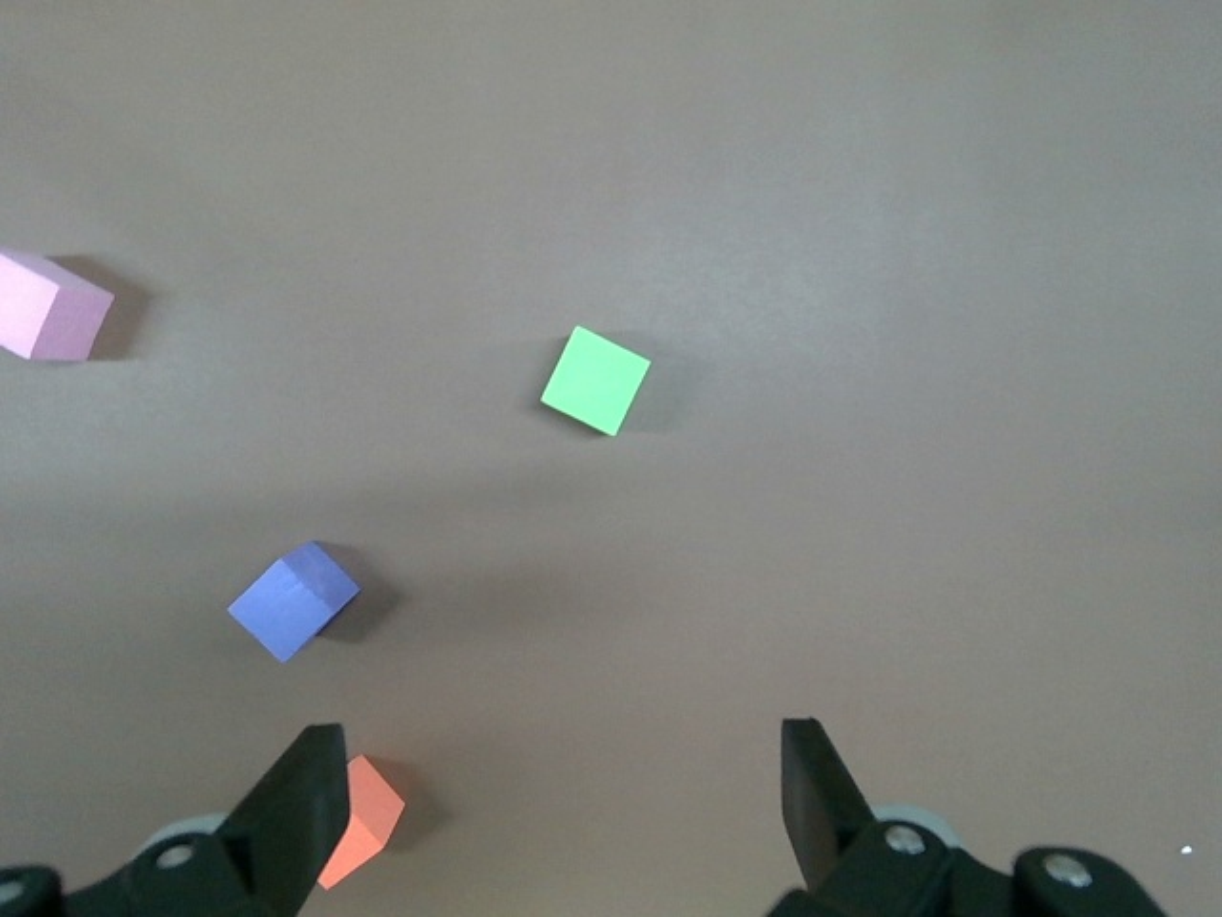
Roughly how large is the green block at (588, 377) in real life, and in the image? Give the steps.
Actual size ≈ 6.0 cm
Edge pixels: (558, 362), (633, 400)
Size in pixels = √((633 − 558)² + (400 − 362)²) = 84 px
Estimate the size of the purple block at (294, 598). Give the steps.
Actual size ≈ 7.7 cm
Edge pixels: (257, 636), (332, 561)
Size in pixels = √((332 − 257)² + (636 − 561)²) = 106 px
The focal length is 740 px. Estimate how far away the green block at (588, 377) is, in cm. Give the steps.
Depth = focal length × actual size ÷ size in pixels = 740 × 6.0 ÷ 84 = 52.9 cm
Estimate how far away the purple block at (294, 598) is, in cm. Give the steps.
Depth = focal length × actual size ÷ size in pixels = 740 × 7.7 ÷ 106 = 53.8 cm
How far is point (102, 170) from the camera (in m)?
0.571
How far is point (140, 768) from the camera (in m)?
0.633
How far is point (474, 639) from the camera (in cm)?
61.8
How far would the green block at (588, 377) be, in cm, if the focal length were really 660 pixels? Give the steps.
Depth = focal length × actual size ÷ size in pixels = 660 × 6.0 ÷ 84 = 47.1 cm
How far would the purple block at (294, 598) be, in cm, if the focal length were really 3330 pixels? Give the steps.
Depth = focal length × actual size ÷ size in pixels = 3330 × 7.7 ÷ 106 = 241.9 cm
